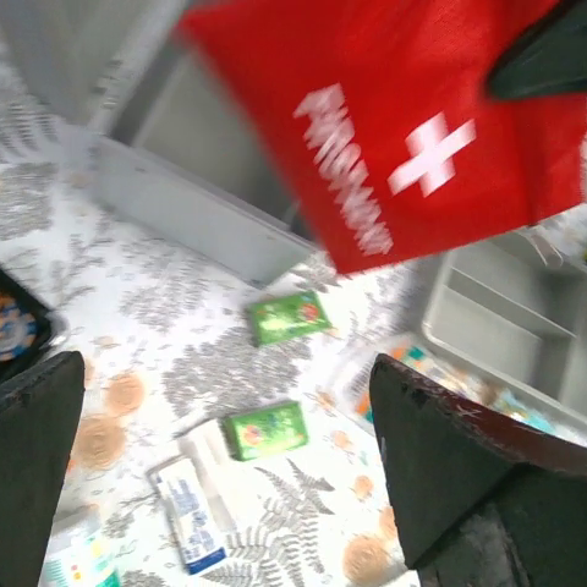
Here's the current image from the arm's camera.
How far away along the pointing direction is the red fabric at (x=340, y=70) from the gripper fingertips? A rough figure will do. 0.10m
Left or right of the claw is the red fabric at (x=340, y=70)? right
